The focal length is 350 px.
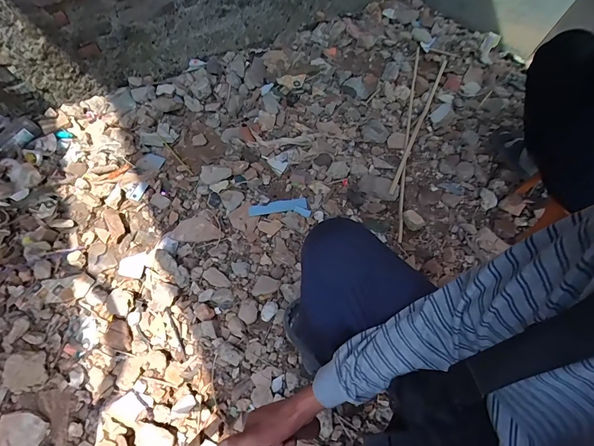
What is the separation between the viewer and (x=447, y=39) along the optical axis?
1.69m

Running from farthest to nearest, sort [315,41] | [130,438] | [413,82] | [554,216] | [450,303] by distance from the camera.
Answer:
[315,41]
[413,82]
[554,216]
[130,438]
[450,303]

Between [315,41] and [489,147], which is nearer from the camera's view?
[489,147]

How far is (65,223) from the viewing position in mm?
1145

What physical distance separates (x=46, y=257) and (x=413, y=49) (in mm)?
1780

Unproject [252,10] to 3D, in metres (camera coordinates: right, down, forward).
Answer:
(-0.214, -1.015, 1.647)

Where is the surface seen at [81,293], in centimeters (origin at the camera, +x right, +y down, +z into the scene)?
(-63.8, 20.8, 102.2)

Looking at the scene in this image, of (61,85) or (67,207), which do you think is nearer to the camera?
(67,207)

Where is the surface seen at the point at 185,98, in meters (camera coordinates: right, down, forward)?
(-0.488, -0.545, 1.509)

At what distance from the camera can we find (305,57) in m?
1.69

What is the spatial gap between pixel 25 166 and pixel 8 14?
499 mm

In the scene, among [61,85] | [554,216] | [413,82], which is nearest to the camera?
[554,216]

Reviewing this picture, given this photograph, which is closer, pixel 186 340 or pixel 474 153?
pixel 186 340

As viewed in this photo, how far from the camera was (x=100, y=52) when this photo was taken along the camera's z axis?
1376 mm

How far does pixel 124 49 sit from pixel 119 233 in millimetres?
816

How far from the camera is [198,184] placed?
1247 millimetres

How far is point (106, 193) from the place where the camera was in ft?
3.96

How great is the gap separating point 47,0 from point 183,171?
721 mm

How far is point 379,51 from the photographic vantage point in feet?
5.58

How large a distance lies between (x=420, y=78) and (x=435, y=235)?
0.81 metres

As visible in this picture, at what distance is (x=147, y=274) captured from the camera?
1.05 meters

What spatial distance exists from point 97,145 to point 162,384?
3.008ft

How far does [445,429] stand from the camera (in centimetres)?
40.8
